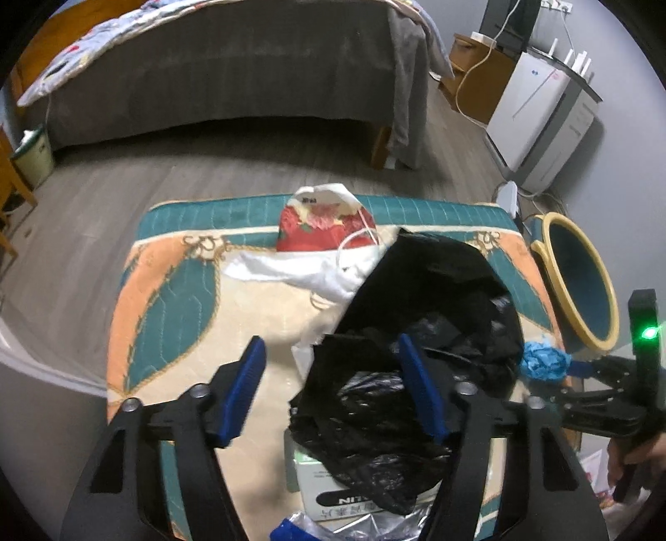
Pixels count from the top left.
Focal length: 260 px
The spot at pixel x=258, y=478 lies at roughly 14.3 cm from the camera.
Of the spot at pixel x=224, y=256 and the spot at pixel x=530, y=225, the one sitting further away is the spot at pixel x=530, y=225.
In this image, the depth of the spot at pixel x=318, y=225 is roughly 22.7 cm.
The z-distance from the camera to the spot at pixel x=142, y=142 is 66.3 cm.
